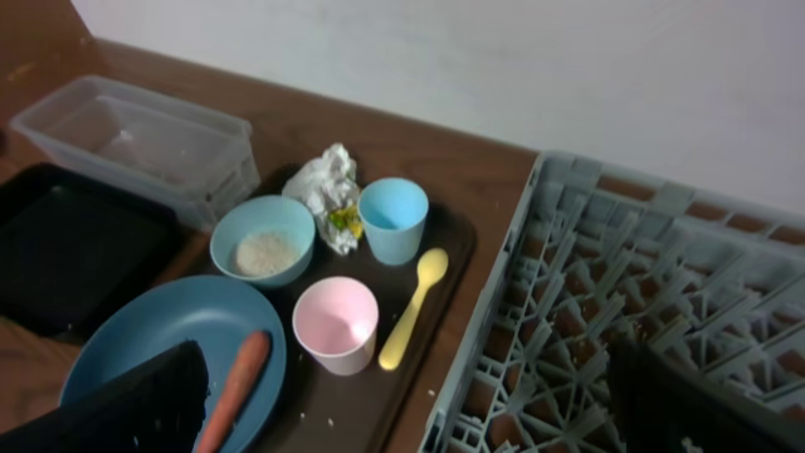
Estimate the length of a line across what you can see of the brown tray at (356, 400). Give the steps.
True size ≈ 19.6 cm
Edge pixels: (266, 291), (421, 362)
Size in pixels = sqrt((421 - 266)^2 + (362 - 291)^2) = 170 px
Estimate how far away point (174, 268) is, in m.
0.501
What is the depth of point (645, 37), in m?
0.450
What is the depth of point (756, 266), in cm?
43.8
